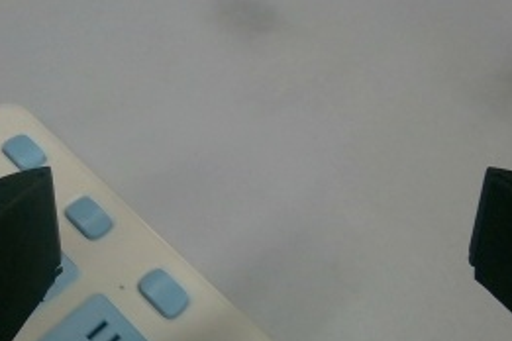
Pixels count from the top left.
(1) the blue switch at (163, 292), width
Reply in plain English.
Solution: Probably around 1.2 centimeters.
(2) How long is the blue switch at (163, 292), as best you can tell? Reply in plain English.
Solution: close to 1.9 centimeters
